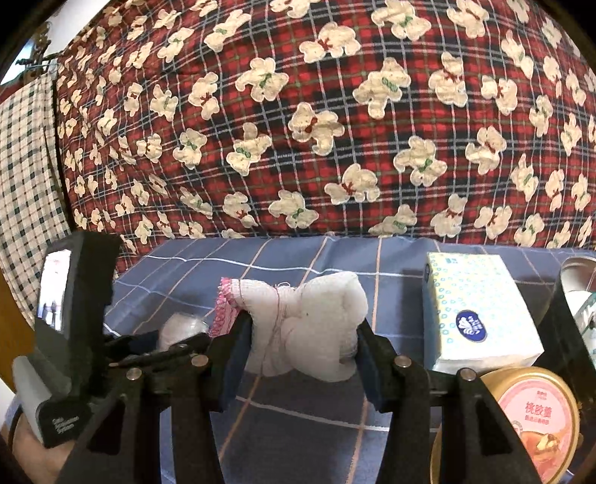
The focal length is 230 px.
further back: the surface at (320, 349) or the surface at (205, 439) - The surface at (320, 349).
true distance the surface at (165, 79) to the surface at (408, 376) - 18.5 in.
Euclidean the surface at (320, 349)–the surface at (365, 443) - 3.7 in.
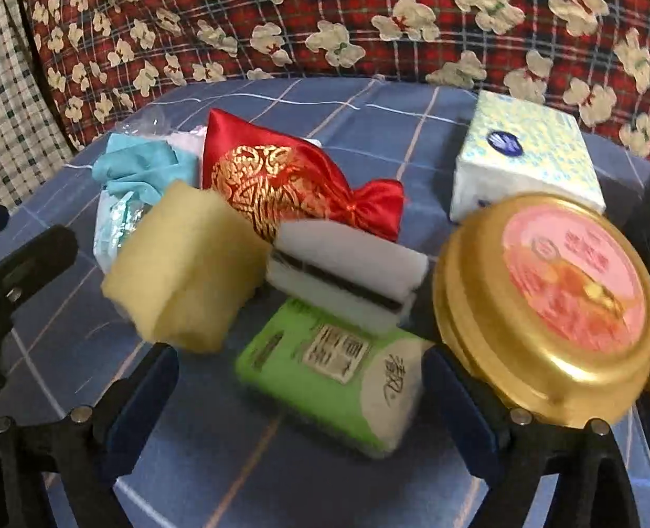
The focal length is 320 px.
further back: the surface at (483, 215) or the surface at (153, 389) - The surface at (483, 215).
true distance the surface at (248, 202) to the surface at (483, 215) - 4.4 in.
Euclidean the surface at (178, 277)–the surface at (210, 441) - 3.0 in.
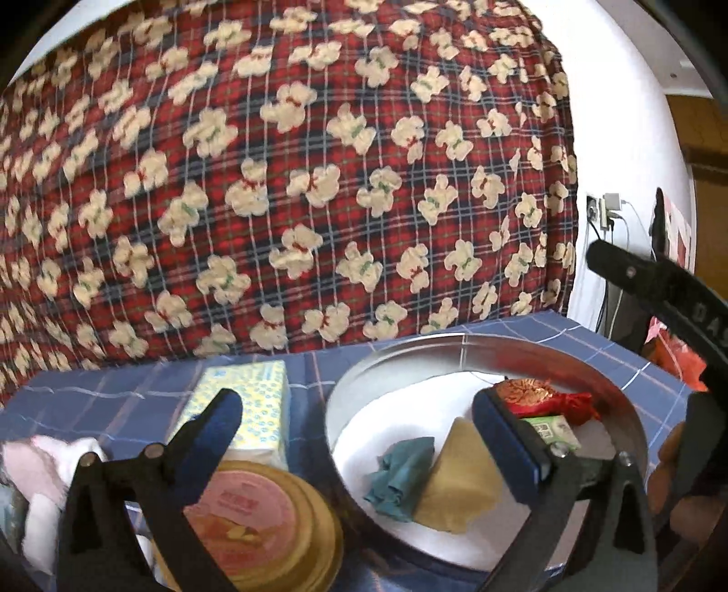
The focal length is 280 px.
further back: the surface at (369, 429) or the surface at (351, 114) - The surface at (351, 114).
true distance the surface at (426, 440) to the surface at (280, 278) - 11.2 in.
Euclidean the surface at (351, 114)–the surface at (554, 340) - 19.6 in.
